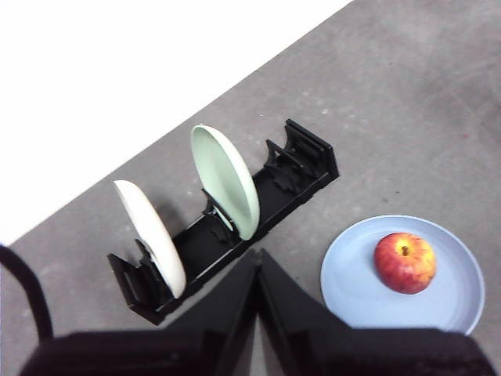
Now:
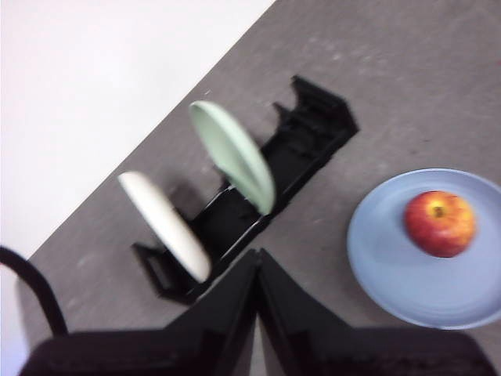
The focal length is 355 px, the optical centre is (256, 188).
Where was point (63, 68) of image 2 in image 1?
[70, 78]
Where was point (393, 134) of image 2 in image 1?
[369, 183]
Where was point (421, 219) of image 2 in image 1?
[390, 255]
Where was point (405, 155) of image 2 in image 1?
[378, 202]
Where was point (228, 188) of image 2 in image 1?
[212, 212]
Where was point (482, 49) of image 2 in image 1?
[450, 123]
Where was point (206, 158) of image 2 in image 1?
[193, 183]
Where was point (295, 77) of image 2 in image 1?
[289, 121]
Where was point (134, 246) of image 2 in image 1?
[109, 256]
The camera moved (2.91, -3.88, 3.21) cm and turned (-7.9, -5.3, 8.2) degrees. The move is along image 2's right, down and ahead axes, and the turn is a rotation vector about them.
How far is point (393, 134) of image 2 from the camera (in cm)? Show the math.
Match in image 1: (369, 183)
Lens distortion: small
With the camera's turn undone = (369, 183) rotated by (7.9, 5.3, -8.2) degrees = (403, 113)
Shift in y = 113 - 134 = -21 px
Pixels from centre = 113 - 188 = -75 px
Depth = (focal length · move down - pixels from centre · move ahead) / shift = (355 · (-3.88) - (-75) · 3.21) / (-21) = (-1377.4 - (-240.75)) / (-21) = -1136.65 / (-21) = 54.1 cm
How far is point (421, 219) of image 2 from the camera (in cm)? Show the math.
Match in image 1: (390, 255)
Lens distortion: small
With the camera's turn undone = (390, 255) rotated by (7.9, 5.3, -8.2) degrees = (432, 185)
Shift in y = 185 - 219 = -34 px
Pixels from centre = 185 - 188 = -3 px
Depth = (focal length · move down - pixels from centre · move ahead) / shift = (355 · (-3.88) - (-3) · 3.21) / (-34) = (-1377.4 - (-9.63)) / (-34) = -1367.77 / (-34) = 40.2 cm
